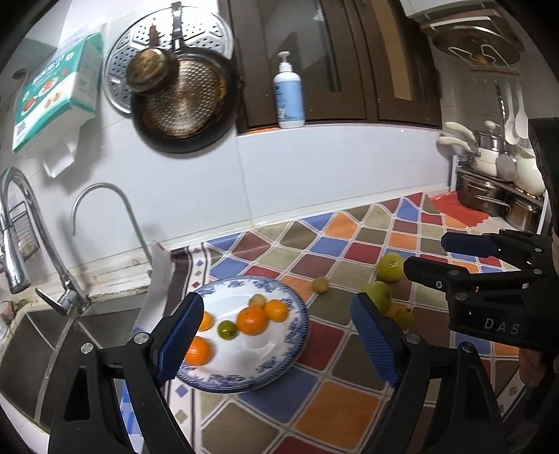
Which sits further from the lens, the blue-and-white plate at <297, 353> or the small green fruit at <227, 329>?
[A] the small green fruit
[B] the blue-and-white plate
A
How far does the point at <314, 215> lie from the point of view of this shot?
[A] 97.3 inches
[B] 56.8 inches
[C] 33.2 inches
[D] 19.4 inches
D
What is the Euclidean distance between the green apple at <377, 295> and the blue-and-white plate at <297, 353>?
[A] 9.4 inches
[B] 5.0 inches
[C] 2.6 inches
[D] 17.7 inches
B
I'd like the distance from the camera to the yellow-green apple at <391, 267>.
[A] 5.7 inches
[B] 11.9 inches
B
